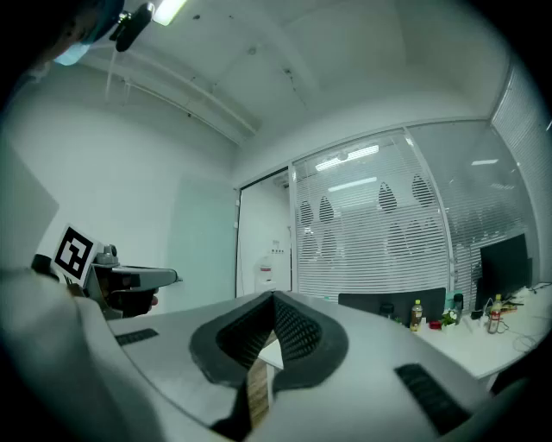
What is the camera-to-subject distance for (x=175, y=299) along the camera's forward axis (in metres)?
1.085

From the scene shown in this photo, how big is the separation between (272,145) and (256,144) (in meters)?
0.399

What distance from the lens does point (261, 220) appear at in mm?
2590

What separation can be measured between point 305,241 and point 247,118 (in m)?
2.185

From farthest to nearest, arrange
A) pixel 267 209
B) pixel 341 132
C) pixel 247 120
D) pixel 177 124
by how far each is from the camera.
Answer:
pixel 267 209, pixel 247 120, pixel 177 124, pixel 341 132

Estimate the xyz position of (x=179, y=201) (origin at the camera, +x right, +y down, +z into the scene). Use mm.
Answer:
(-1107, -277, 1291)

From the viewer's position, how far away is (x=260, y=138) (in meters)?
1.859

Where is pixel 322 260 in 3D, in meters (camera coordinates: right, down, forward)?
(0.396, 0.297, 1.060)

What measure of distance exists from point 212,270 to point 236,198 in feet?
3.425

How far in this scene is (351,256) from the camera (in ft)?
3.044

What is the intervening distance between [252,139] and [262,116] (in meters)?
0.428

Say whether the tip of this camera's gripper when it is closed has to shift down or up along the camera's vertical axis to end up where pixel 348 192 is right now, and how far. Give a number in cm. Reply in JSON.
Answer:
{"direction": "up", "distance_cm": 34.6}

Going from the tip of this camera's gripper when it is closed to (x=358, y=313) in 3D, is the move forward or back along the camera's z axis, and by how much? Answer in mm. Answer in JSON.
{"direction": "back", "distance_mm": 47}

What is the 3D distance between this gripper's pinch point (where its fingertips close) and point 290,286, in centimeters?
331.5

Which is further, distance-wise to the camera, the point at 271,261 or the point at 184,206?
the point at 271,261

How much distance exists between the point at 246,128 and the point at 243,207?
1.410m

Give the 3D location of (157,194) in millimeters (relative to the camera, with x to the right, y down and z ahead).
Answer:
(-1292, -338, 1111)

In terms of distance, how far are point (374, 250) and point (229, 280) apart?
161.0 cm

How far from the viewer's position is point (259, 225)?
2.495 metres

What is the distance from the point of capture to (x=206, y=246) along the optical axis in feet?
4.720

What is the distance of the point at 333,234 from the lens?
41.60 inches

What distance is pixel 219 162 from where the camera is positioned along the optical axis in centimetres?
188.6

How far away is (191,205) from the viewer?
1387mm

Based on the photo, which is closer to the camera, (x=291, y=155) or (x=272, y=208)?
(x=291, y=155)

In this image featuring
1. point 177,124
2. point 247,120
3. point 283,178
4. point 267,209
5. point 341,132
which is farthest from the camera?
point 283,178

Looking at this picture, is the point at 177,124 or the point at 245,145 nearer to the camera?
the point at 177,124

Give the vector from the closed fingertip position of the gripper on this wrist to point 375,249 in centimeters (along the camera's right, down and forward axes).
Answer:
(75.8, 12.4, 72.6)
